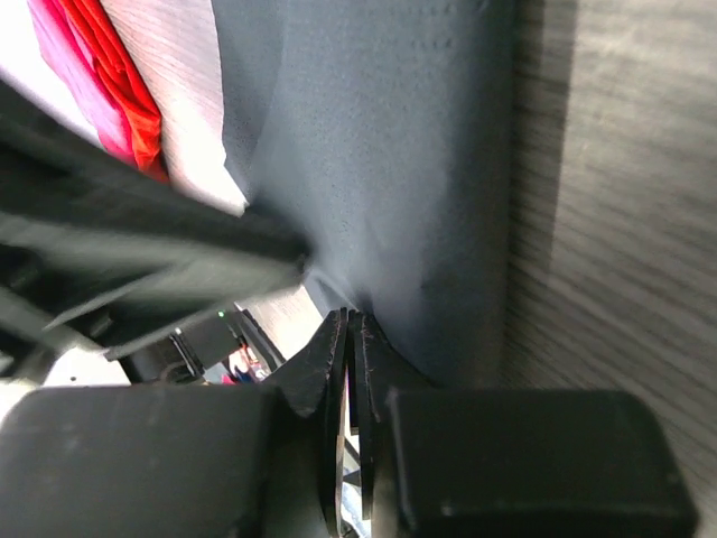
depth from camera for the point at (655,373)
The depth is 62 millimetres.
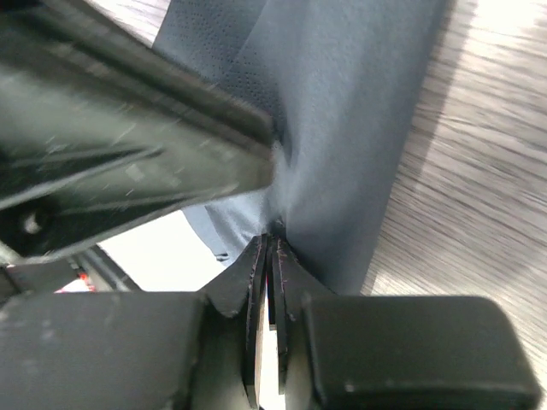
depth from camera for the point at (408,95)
The depth is 84 millimetres.
